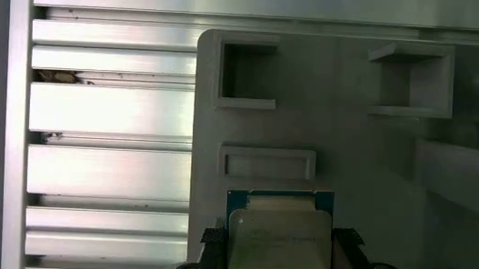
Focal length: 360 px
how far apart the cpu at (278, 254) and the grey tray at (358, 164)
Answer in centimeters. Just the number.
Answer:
10.2
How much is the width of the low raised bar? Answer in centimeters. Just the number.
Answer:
1.8
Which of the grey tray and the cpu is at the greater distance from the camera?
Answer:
grey tray
